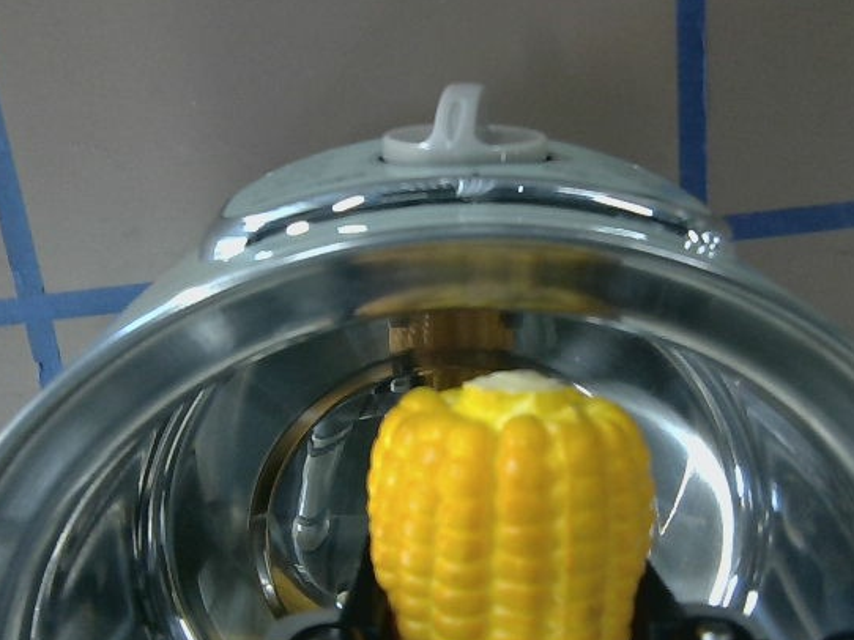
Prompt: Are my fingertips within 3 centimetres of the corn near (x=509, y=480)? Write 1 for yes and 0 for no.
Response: 0

